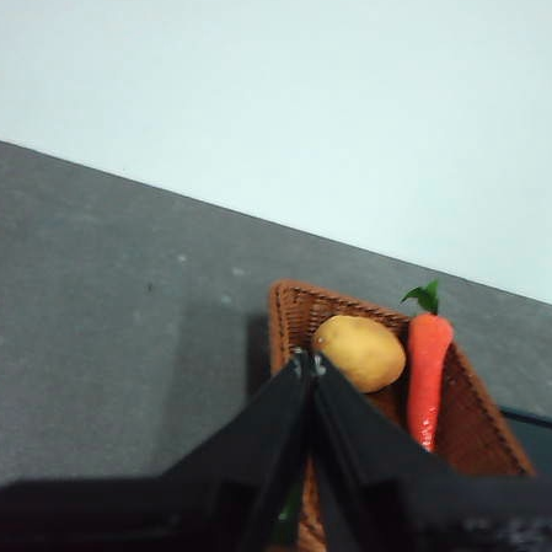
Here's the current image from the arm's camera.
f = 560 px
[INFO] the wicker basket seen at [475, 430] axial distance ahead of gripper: 0.253 meters.
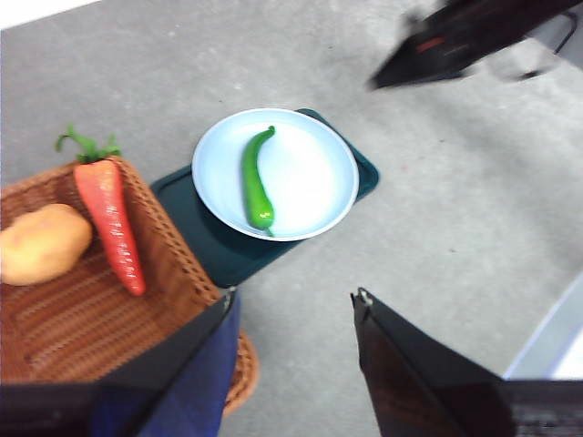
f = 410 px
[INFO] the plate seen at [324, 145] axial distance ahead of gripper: 0.446 meters.
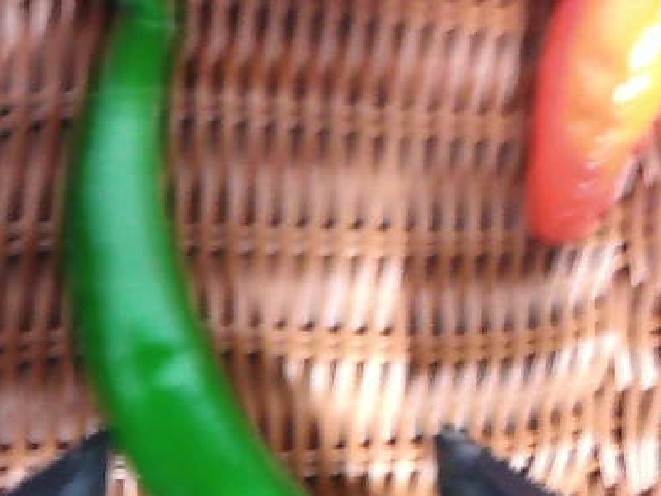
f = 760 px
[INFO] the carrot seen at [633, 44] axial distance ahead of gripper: 0.023 meters.
